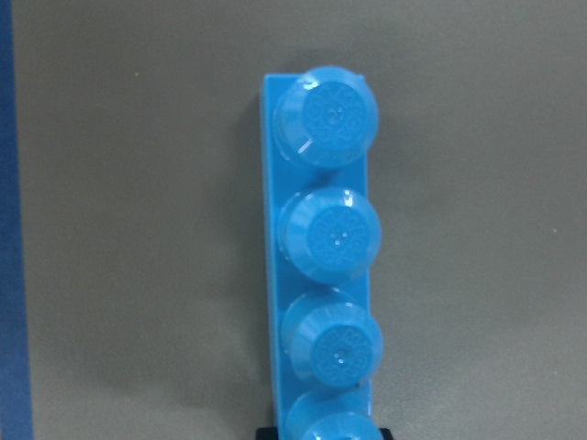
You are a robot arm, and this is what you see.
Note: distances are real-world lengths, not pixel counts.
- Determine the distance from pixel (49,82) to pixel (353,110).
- Approx. 9.8 cm
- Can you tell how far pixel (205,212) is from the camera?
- Approx. 14.8 cm
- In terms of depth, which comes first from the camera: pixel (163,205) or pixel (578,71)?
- Pixel (163,205)
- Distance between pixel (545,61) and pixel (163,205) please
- Approx. 15.7 cm
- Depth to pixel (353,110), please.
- Approx. 11.1 cm
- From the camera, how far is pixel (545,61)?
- Approx. 16.8 cm
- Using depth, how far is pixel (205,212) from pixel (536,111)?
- Approx. 13.5 cm
